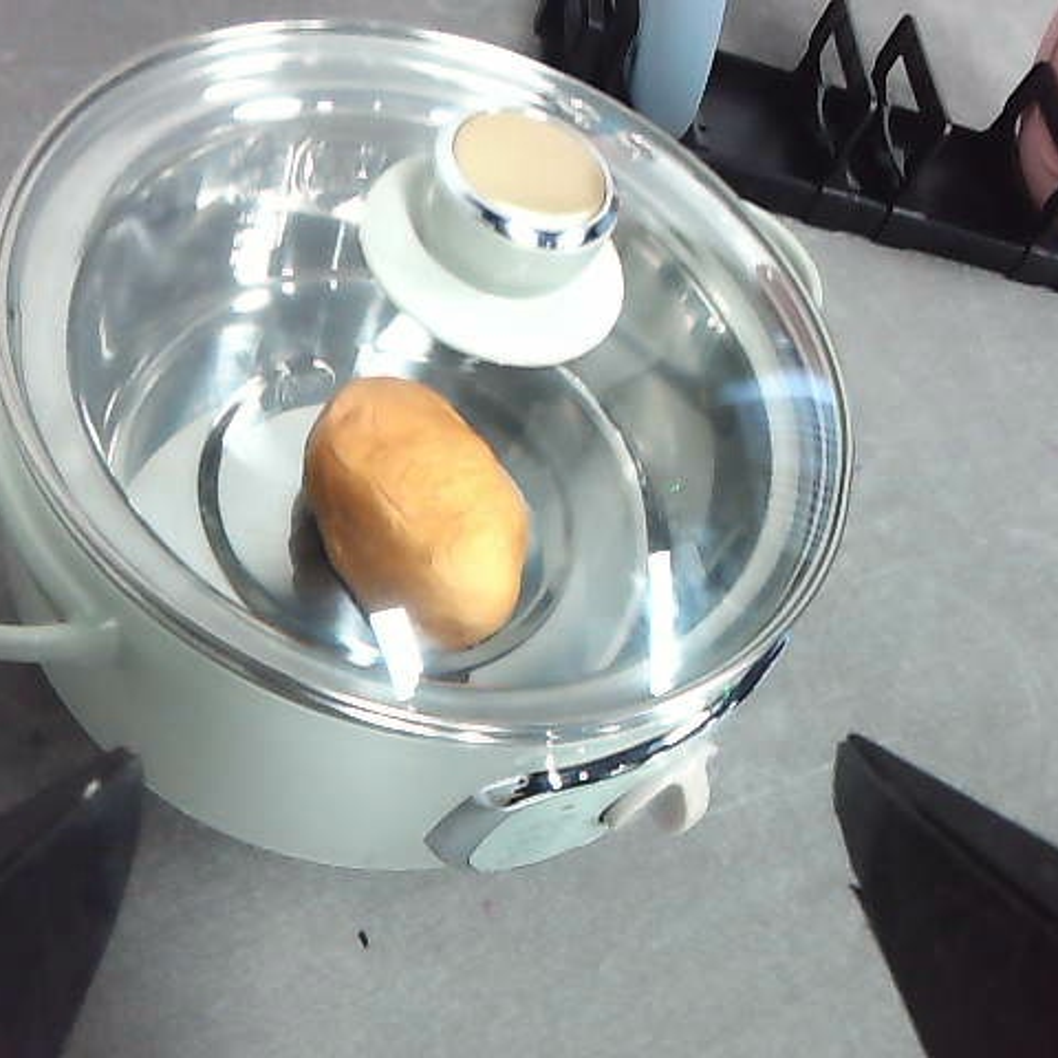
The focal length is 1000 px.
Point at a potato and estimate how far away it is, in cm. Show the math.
Pixel: (415, 501)
Endpoints: (333, 397), (497, 627)
Size in the image = sqrt((497 - 333)**2 + (627 - 397)**2) = 282 px
True size ~ 8.7 cm
Depth = focal length * true size / size in the image = 1000 * 8.7 / 282 = 30.9 cm
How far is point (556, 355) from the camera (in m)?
0.248
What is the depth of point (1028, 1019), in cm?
8.7
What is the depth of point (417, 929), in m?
0.335
